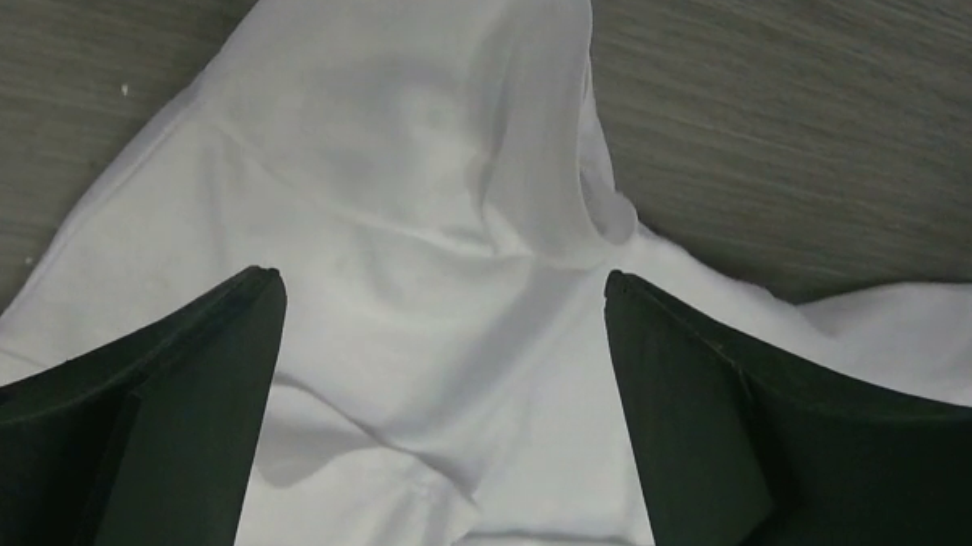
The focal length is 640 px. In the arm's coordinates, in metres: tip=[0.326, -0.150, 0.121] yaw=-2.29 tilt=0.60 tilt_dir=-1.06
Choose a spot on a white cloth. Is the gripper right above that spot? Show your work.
White cloth: at (388, 141)
Going straight down, the gripper lands at: (386, 171)
Offset right in the picture: about 0.001 m
Offset up in the picture: about 0.011 m
Picture right, in the arm's axes = (cos(yaw), sin(yaw)) = (cos(-2.29), sin(-2.29)) = (-0.659, -0.752)
Picture up, in the arm's axes = (-sin(yaw), cos(yaw)) = (0.752, -0.659)
Move = offset right * picture right + offset up * picture up = 0.001 * (-0.659, -0.752) + 0.011 * (0.752, -0.659) = (0.008, -0.008) m
New position = tip + move = (0.326, -0.150) + (0.008, -0.008) = (0.334, -0.158) m
Length of the move = sqrt(0.008^2 + (-0.008)^2) = 0.011 m
Lined up (within 0.02 m)? 0.011 < 0.02, so yes
